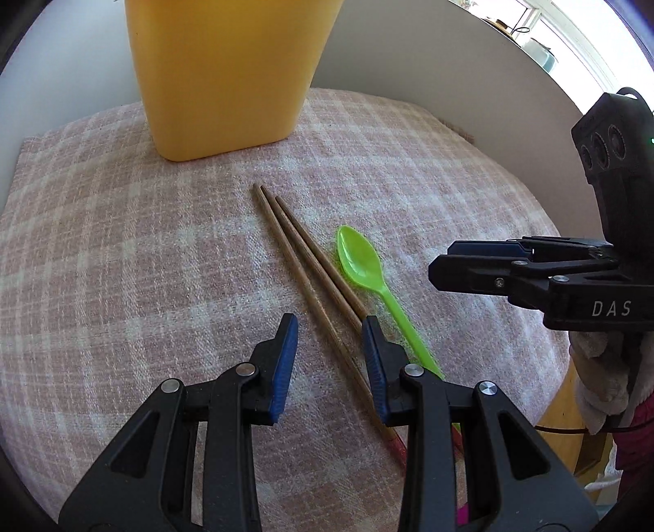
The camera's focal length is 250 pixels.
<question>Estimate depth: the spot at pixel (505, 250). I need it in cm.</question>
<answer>I'd say 13.0cm.</answer>
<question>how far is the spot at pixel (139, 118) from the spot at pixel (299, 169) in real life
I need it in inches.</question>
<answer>It comes to 6.8in.</answer>
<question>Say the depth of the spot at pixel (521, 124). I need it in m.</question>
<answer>Around 0.278m.</answer>
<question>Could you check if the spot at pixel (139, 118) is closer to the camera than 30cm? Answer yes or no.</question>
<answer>yes</answer>
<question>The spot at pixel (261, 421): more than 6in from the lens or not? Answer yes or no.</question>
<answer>no</answer>
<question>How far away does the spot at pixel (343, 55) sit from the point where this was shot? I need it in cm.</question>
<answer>Looks like 30.3cm.</answer>
